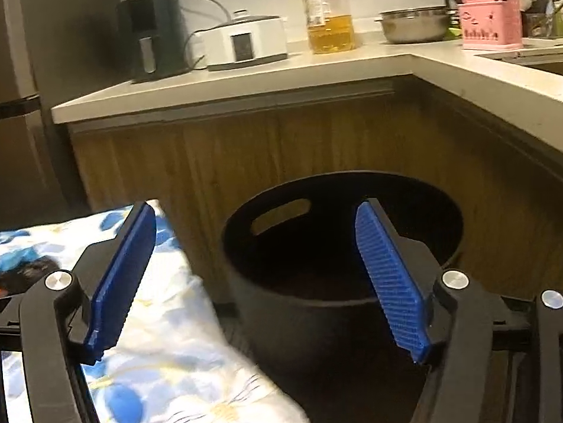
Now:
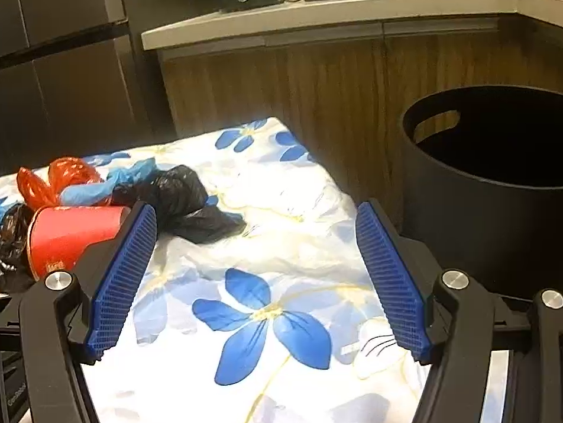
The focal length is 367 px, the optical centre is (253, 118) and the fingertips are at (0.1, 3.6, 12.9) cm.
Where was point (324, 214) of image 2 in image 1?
[167, 299]
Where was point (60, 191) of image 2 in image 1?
out of view
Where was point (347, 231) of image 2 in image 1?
[178, 317]
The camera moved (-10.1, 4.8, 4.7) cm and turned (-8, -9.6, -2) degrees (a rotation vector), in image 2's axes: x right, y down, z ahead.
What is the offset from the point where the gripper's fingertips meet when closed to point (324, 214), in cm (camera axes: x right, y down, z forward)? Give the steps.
In image 1: (167, 299)
Lens distortion: too large to triangulate
Estimated depth ≈ 33.2 cm
Right of the camera ≈ 6.6 cm
Down from the camera ≈ 9.0 cm
Offset = (right, down, depth) - fingertips = (6.6, 9.0, 33.2) - (0.1, 3.6, 12.9) = (6.5, 5.4, 20.3) cm
If I closed now, would that point be between the fingertips? no
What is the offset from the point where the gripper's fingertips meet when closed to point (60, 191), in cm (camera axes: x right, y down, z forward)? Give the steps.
In image 1: out of view, so can't triangulate
Estimated depth ≈ 31.5 cm
Right of the camera ≈ -18.8 cm
Down from the camera ≈ 7.1 cm
Offset = (right, down, depth) - fingertips = (-18.8, 7.1, 31.5) - (0.1, 3.6, 12.9) = (-18.9, 3.5, 18.6) cm
If I closed now, would that point be between the fingertips? no
